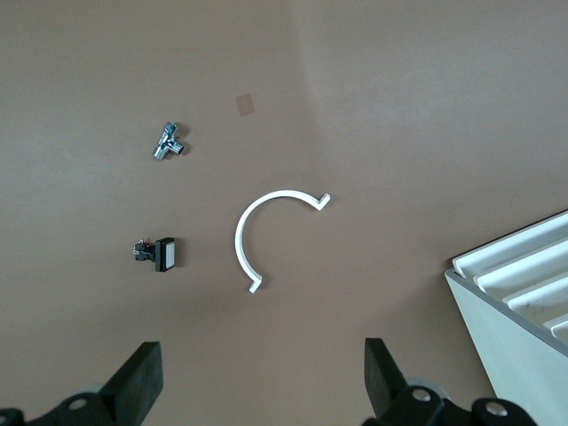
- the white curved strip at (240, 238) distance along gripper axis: 15.0 inches
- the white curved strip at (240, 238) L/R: left
